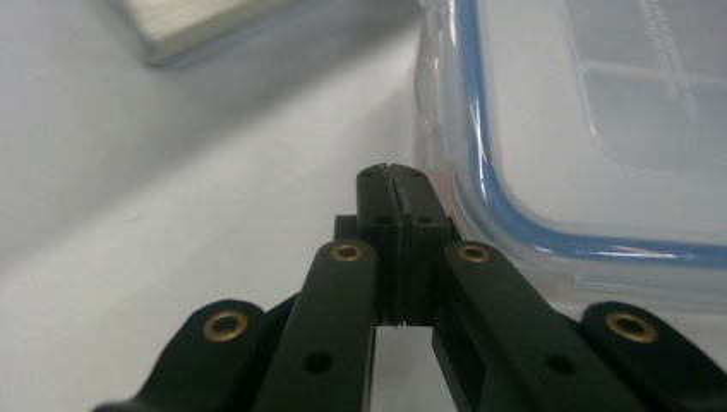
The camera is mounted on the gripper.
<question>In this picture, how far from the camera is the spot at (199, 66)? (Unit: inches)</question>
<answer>6.1 inches</answer>
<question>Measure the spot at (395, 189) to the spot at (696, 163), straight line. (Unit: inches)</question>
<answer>6.1 inches</answer>
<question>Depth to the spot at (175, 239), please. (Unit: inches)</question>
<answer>5.0 inches</answer>
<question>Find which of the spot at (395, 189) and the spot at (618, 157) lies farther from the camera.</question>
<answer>the spot at (618, 157)</answer>
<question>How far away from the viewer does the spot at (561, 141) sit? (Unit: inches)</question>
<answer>6.3 inches</answer>
